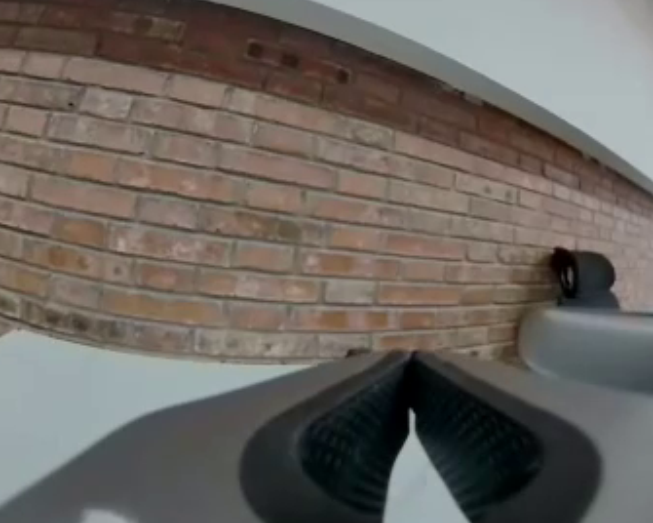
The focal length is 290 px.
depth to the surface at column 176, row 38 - 0.467 m
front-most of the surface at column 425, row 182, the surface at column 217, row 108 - the surface at column 217, row 108
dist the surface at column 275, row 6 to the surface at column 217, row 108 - 0.217 m
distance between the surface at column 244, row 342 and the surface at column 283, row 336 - 0.075 m
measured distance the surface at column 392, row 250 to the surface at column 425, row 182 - 0.177 m
